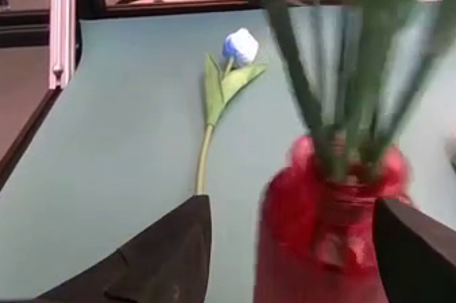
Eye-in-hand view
Measure the gap from the fingertips to the red vase seen at (319,282). [cm] Roughly is fine. Use a full sentence. -> The Euclidean distance from the gripper fingertips to the red vase seen at (319,282) is 3 cm.
